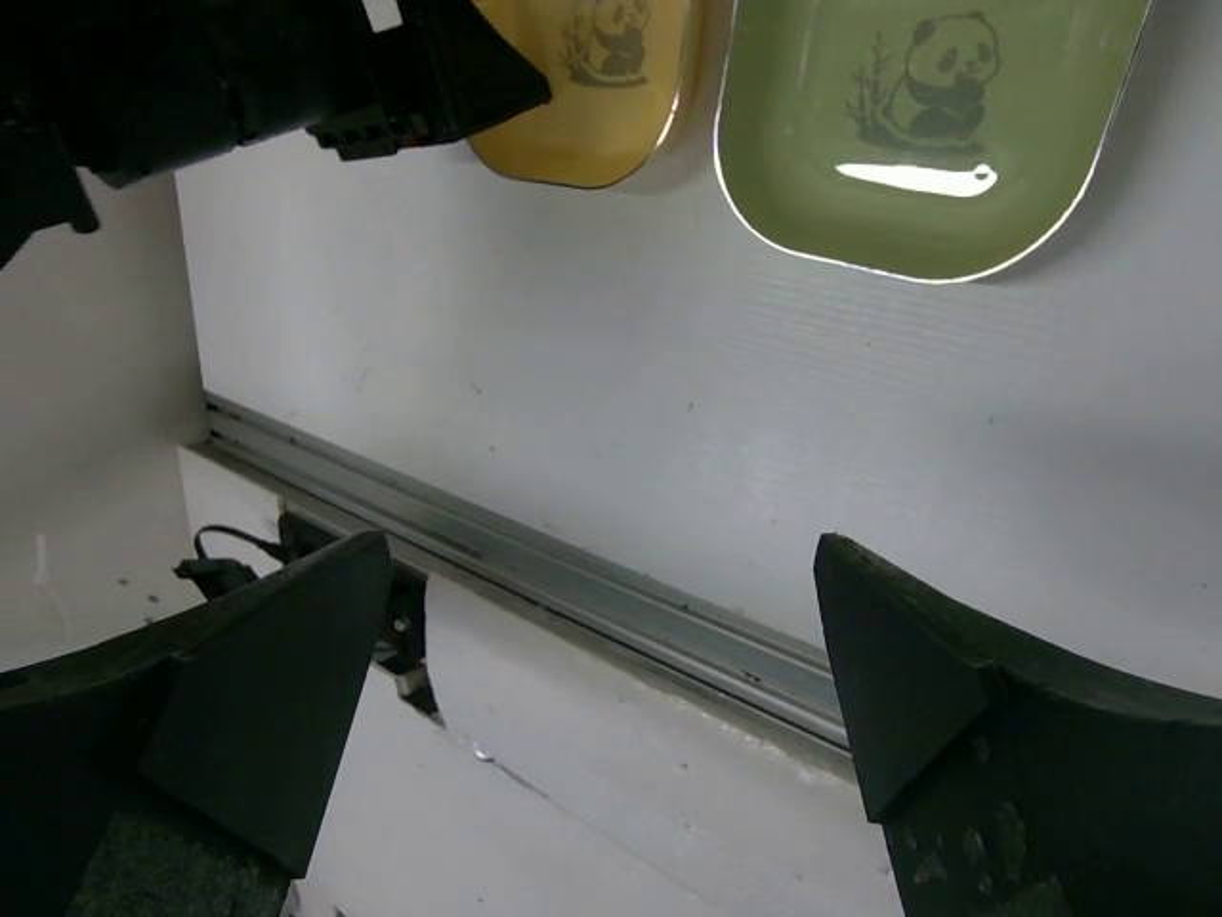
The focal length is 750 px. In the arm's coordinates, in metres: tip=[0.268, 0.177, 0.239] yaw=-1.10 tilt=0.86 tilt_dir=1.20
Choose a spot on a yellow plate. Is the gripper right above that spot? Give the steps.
Yellow plate: at (617, 58)
Going straight down, the gripper lands at: (937, 388)
Gap right in the picture ≈ -0.164 m
Gap up in the picture ≈ 0.147 m
Picture right, in the arm's axes = (cos(yaw), sin(yaw)) = (cos(-1.10), sin(-1.10)) = (0.454, -0.891)
Picture up, in the arm's axes = (-sin(yaw), cos(yaw)) = (0.891, 0.454)
Move = gap right × picture right + gap up × picture up = -0.164 × (0.454, -0.891) + 0.147 × (0.891, 0.454) = (0.057, 0.213) m
Goal = tip + move = (0.268, 0.177) + (0.057, 0.213) = (0.325, 0.390) m
Distance to move = √(0.057² + 0.213²) = 0.220 m
Lined up (within 0.02 m)? 0.220 ≥ 0.02, so no
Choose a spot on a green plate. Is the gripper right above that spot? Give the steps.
Green plate: at (905, 138)
Going straight down, the gripper lands at: (937, 388)
Gap right in the picture ≈ -0.021 m
Gap up in the picture ≈ 0.100 m
Picture right, in the arm's axes = (cos(yaw), sin(yaw)) = (cos(-1.10), sin(-1.10)) = (0.454, -0.891)
Picture up, in the arm's axes = (-sin(yaw), cos(yaw)) = (0.891, 0.454)
Move = gap right × picture right + gap up × picture up = -0.021 × (0.454, -0.891) + 0.100 × (0.891, 0.454) = (0.080, 0.064) m
Goal = tip + move = (0.268, 0.177) + (0.080, 0.064) = (0.348, 0.241) m
Distance to move = √(0.080² + 0.064²) = 0.102 m
Lined up (within 0.02 m)? 0.102 ≥ 0.02, so no
